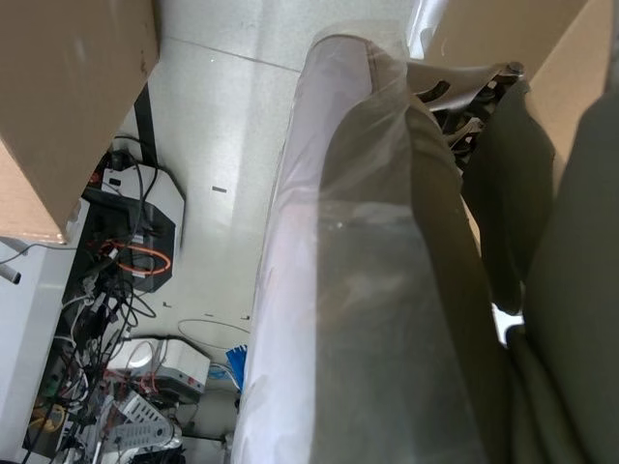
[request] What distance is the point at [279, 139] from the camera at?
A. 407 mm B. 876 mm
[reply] B
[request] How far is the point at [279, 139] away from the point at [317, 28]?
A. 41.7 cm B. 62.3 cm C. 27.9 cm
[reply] C
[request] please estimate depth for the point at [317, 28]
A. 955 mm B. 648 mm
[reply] B
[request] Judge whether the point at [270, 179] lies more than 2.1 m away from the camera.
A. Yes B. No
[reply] B
